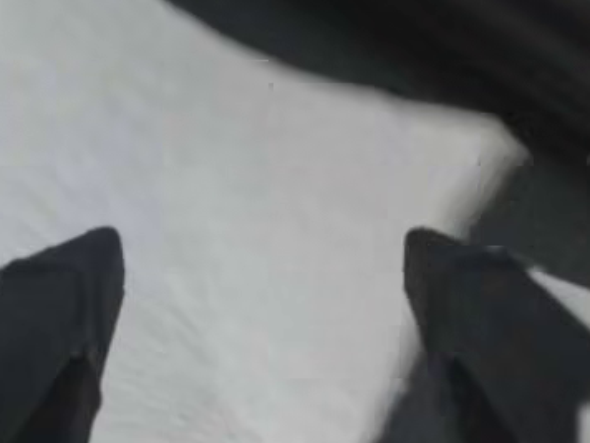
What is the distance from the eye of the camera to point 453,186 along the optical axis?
26.7 cm

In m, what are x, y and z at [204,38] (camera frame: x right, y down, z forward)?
(-0.022, -0.045, 0.262)

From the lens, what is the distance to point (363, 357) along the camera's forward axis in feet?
0.813

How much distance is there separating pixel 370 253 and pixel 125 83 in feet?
0.235

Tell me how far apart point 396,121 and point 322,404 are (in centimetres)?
7.5

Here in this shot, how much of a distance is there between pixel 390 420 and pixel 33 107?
111 millimetres

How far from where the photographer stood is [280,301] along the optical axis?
0.247 metres

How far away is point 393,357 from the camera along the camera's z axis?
0.249 meters

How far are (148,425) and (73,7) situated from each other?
0.102 meters

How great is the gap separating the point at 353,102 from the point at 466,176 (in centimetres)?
3.4

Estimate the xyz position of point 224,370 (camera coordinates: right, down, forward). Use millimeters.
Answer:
(-16, 34, 239)

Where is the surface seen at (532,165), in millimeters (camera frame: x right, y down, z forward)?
(61, -14, 274)

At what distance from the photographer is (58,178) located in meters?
0.243

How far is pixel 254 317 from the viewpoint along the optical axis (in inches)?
9.62

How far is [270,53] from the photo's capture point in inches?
10.44

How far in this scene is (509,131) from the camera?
0.903ft

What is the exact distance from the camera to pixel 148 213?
0.245 metres

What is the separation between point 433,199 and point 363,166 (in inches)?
0.76
